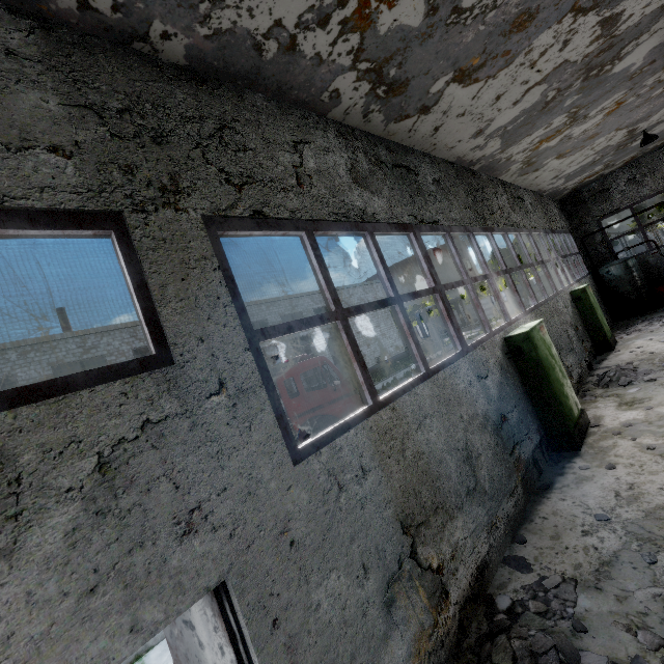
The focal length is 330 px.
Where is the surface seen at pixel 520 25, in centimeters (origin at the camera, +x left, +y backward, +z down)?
(-276, -487, -450)

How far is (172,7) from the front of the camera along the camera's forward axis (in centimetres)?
306

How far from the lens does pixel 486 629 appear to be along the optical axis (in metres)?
3.65

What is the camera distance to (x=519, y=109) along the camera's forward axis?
718cm

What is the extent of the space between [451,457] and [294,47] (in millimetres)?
5465

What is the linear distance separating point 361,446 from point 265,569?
143cm

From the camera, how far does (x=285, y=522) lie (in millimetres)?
2752

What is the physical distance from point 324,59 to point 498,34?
110 inches

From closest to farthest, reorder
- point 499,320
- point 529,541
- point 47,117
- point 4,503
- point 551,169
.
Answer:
point 4,503
point 47,117
point 529,541
point 551,169
point 499,320

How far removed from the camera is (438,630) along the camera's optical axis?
3.43 m

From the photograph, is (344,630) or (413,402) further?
(413,402)

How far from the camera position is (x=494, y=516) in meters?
4.71

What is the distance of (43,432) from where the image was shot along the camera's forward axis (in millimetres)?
1979

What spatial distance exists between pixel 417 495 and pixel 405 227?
420 cm

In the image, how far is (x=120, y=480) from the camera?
2143 mm

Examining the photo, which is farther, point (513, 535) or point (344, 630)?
point (513, 535)

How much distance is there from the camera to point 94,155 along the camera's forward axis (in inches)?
106

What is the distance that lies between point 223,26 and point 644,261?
20927 mm

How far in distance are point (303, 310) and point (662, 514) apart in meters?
32.4

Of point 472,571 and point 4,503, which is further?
point 472,571

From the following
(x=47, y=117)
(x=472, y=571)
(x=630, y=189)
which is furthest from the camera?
(x=630, y=189)

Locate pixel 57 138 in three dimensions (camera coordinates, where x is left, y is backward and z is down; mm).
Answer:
(2104, -2545, -1483)

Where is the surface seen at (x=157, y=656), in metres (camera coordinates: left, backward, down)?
(2.87, -5.45, 5.33)
